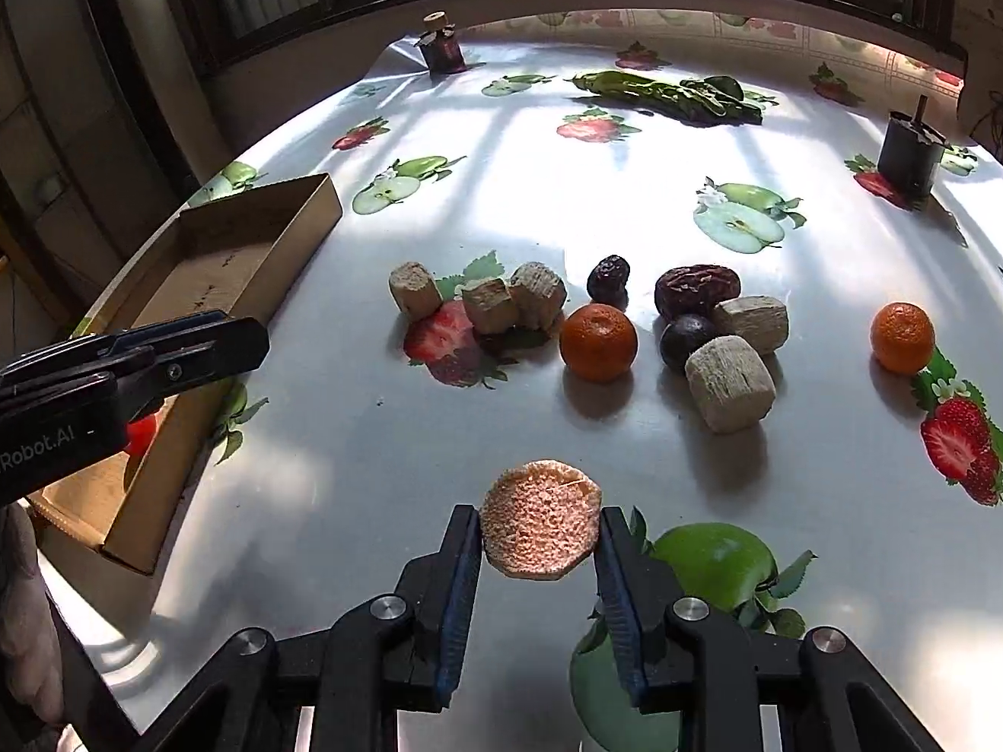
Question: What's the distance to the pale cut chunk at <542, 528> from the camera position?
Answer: 0.106 metres.

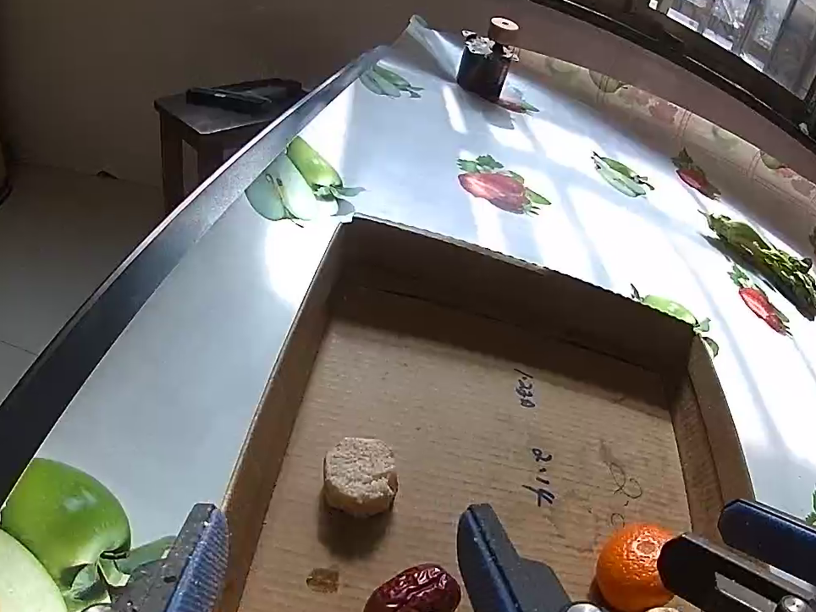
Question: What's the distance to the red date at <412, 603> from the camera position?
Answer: 0.146 metres.

